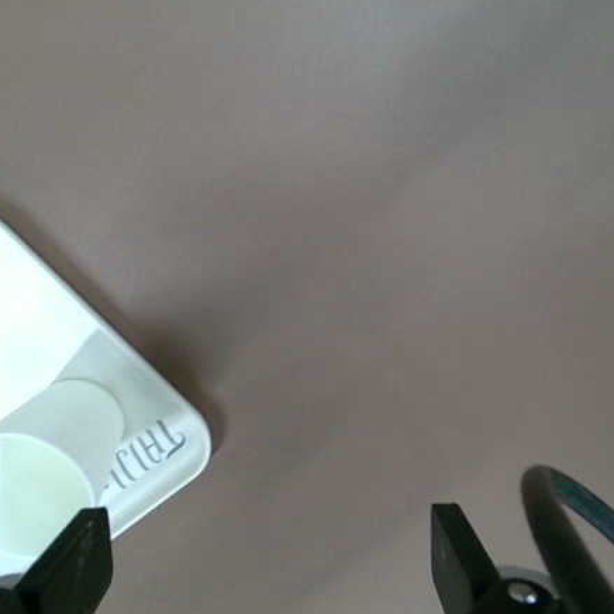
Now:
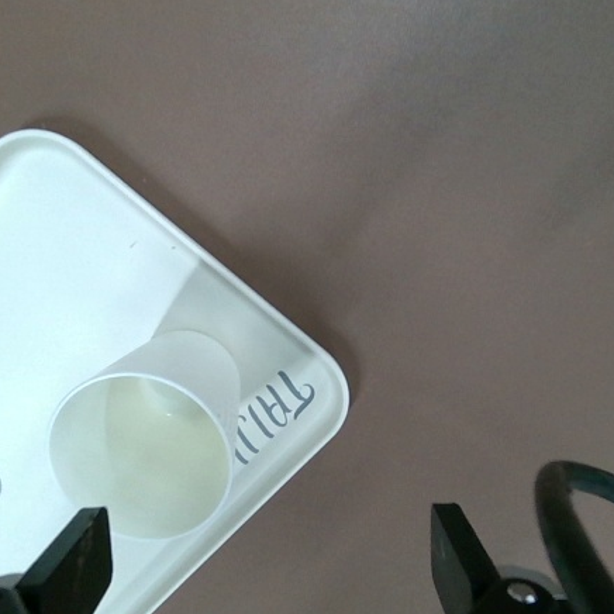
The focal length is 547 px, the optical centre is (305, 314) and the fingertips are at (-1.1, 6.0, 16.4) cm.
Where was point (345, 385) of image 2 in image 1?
[208, 438]
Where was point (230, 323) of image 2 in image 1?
[119, 377]
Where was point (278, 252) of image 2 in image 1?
[166, 327]
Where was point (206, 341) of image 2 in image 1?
[96, 391]
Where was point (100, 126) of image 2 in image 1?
[21, 206]
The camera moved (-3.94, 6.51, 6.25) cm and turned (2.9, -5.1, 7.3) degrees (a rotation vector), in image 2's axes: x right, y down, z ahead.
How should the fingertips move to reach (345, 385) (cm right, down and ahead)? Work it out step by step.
Match in image 1: (208, 438)
Lens distortion: small
Without the rotation = (208, 438) rotated by (-2.9, 5.1, -7.3) degrees = (275, 474)
Disparity in y = 474 - 385 = 89 px
Pixels from centre = 474 - 314 = 160 px
Depth = (focal length * move down - pixels from centre * move ahead) / disparity = (547 * 6.51 - 160 * 6.25) / 89 = (3560.97 - 1000) / 89 = 2560.97 / 89 = 28.8 cm
Right of the camera = (x - centre x) * depth / focal length = (345 - 305) * 28.8 / 547 = 2.1 cm
Down from the camera = (y - centre y) * depth / focal length = (385 - 314) * 28.8 / 547 = 3.7 cm
From the fingertips = (right, down, depth) - fingertips = (2.1, 3.7, 28.8) - (-1.1, 6.0, 16.4) = (3.2, -2.3, 12.4) cm
Would closing now pinch that exact spot? no
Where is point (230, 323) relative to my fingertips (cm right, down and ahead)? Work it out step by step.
Match in image 1: (119, 377)
Lens distortion: small
Without the rotation = (119, 377) rotated by (-2.9, 5.1, -7.3) degrees = (181, 423)
Disparity in y = 423 - 323 = 100 px
Pixels from centre = 423 - 314 = 109 px
Depth = (focal length * move down - pixels from centre * move ahead) / disparity = (547 * 6.51 - 109 * 6.25) / 100 = (3560.97 - 681.25) / 100 = 2879.72 / 100 = 28.8 cm
Right of the camera = (x - centre x) * depth / focal length = (230 - 305) * 28.8 / 547 = -3.9 cm
Down from the camera = (y - centre y) * depth / focal length = (323 - 314) * 28.8 / 547 = 0.5 cm
From the fingertips = (right, down, depth) - fingertips = (-3.9, 0.5, 28.8) - (-1.1, 6.0, 16.4) = (-2.8, -5.5, 12.4) cm
Would closing now pinch that exact spot? no
